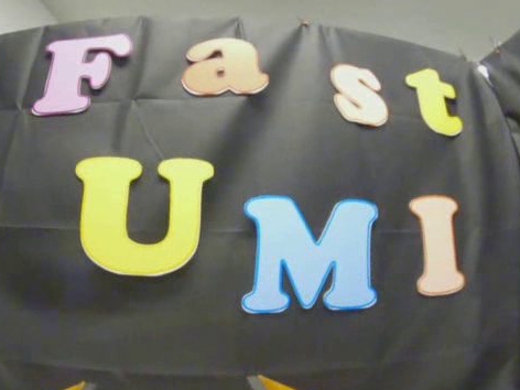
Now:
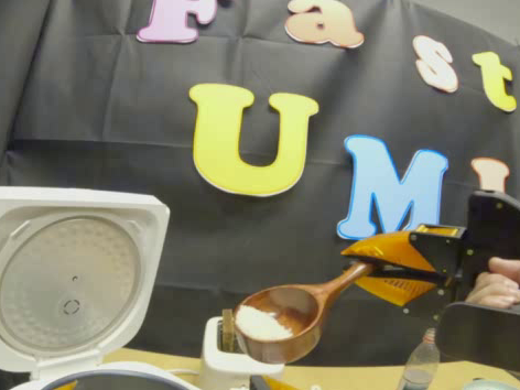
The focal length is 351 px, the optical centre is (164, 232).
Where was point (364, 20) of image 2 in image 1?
[271, 58]
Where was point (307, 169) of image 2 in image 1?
[204, 241]
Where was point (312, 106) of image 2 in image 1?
[206, 169]
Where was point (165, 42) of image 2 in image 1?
[58, 114]
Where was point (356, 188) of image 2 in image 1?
[261, 257]
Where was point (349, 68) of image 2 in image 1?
[253, 118]
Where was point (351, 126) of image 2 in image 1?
[256, 185]
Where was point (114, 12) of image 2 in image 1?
[13, 83]
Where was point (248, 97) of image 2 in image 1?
[136, 168]
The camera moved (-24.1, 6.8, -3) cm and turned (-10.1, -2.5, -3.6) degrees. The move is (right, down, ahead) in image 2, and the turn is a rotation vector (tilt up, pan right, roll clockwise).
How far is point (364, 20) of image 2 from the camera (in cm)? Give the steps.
Same point in image 1: (271, 58)
Lens distortion: too large to triangulate
Depth ≈ 78.0 cm
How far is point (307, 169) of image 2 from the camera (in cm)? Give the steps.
Same point in image 1: (204, 241)
Lens distortion: too large to triangulate
Depth ≈ 86.1 cm
